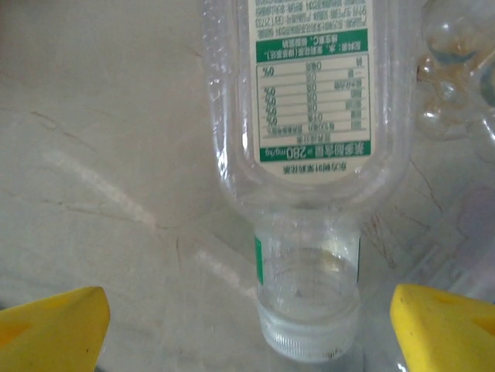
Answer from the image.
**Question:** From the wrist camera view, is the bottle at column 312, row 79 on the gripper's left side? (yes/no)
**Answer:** No.

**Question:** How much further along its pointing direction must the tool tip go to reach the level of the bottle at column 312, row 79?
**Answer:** Roughly 0.4 in.

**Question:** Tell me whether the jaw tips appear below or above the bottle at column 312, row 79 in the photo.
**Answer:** Below.

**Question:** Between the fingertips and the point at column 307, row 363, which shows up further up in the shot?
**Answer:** The fingertips.

